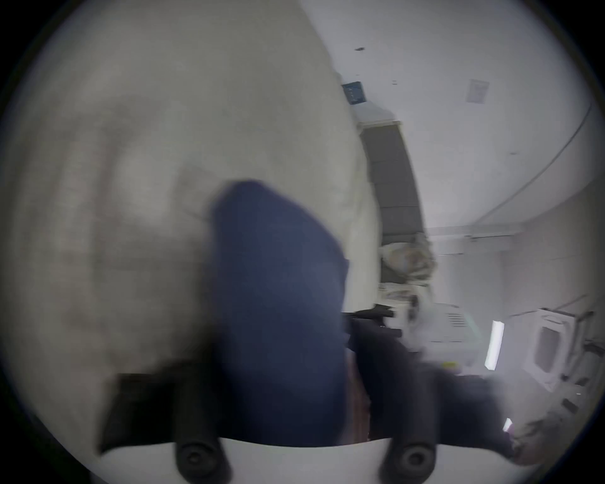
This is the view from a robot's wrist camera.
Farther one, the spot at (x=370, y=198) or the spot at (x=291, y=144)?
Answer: the spot at (x=370, y=198)
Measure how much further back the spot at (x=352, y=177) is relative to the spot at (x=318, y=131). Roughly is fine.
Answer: around 22 centimeters
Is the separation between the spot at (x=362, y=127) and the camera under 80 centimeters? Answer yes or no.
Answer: no
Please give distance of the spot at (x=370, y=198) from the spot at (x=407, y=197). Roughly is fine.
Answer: around 28 centimeters
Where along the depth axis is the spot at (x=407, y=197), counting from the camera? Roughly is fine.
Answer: around 89 centimeters
